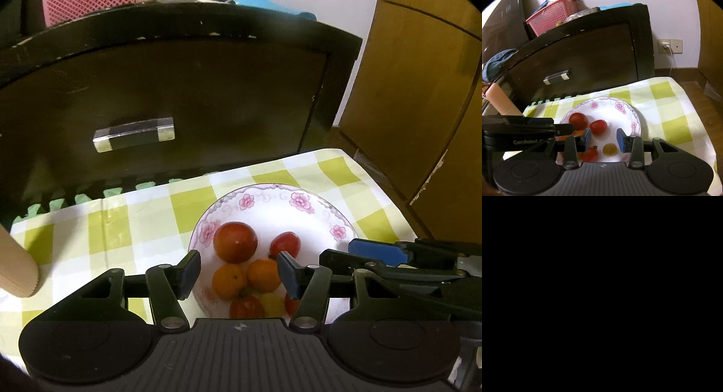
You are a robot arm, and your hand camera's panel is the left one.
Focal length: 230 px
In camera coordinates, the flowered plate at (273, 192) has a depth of 0.26 m.
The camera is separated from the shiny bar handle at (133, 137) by 0.21 m.
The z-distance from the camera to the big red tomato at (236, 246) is 0.20 m.
